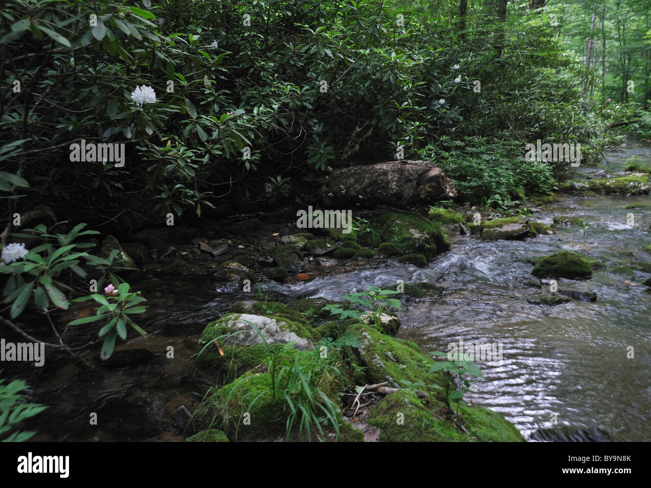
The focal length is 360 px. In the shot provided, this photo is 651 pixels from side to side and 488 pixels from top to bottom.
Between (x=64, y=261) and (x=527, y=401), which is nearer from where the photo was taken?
(x=64, y=261)

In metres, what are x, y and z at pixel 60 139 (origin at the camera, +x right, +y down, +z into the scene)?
(-3.31, -1.30, 4.44)

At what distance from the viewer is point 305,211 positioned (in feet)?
24.9

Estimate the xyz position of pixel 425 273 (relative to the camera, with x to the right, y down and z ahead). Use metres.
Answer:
(1.52, 0.45, 5.42)

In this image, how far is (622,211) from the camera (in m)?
8.11

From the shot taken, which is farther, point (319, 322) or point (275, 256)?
point (275, 256)

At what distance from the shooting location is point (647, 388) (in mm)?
2898

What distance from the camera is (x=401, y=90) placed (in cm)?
730

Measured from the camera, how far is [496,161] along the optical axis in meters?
9.51

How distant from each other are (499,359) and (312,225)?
15.2 feet

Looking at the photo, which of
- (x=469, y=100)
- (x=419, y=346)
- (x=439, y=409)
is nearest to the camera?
(x=439, y=409)

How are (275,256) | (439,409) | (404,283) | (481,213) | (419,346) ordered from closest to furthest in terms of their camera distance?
(439,409) < (419,346) < (404,283) < (275,256) < (481,213)

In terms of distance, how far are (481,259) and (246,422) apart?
4.96 metres

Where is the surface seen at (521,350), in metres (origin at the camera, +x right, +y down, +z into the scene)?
(1.87, 1.02, 3.42)

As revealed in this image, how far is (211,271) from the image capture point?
5.49 m

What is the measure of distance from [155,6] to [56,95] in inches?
75.9

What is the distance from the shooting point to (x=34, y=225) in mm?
4487

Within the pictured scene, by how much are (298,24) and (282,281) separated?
4.77 meters

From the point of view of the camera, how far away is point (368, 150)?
8.31 m

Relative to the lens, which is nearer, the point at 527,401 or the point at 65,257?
the point at 65,257

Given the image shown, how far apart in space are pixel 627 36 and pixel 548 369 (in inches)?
1282

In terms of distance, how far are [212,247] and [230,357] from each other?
12.6 feet

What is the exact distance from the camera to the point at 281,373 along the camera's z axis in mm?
2056
